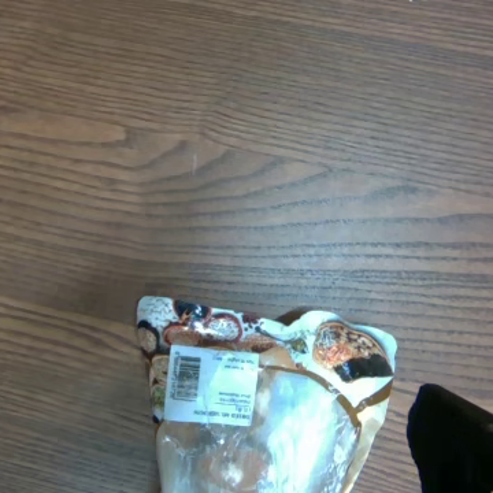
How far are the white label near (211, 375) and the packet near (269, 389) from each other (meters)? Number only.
0.034
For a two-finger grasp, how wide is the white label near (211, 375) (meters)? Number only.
0.049
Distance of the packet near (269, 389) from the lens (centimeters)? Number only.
24.8
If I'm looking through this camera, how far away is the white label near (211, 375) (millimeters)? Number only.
242
